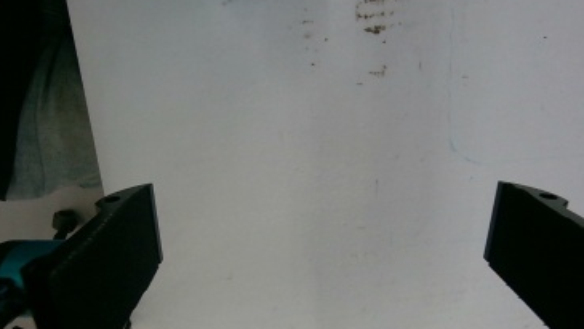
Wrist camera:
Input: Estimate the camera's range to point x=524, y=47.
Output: 28.9cm
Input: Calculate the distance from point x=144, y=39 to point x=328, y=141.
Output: 16.9cm
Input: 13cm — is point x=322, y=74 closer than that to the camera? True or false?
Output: False
